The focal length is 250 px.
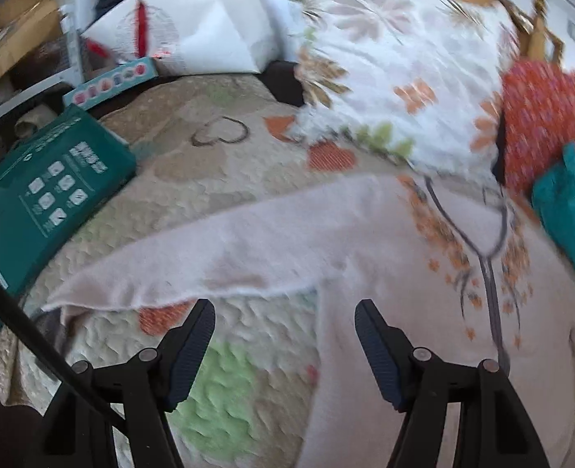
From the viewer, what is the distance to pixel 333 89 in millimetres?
398

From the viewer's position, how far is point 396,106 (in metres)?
0.365

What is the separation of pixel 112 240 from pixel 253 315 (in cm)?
19.1

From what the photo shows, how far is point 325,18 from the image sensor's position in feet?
1.190

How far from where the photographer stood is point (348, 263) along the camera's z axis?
0.273 meters

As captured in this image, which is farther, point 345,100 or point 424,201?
point 345,100

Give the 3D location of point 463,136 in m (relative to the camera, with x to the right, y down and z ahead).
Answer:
(0.315, -0.174, 0.348)

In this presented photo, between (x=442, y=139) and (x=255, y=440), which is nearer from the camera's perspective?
(x=255, y=440)

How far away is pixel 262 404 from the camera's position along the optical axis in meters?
0.164

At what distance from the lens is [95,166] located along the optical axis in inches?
10.68

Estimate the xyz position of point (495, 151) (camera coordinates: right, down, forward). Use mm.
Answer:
(439, -175, 381)

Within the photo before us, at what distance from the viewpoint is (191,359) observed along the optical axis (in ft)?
0.258

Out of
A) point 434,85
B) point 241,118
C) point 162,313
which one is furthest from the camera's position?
point 241,118

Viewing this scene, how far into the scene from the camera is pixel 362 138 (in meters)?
0.412

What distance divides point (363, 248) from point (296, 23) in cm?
49.5

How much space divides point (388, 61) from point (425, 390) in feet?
1.570

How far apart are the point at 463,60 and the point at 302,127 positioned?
33.4cm
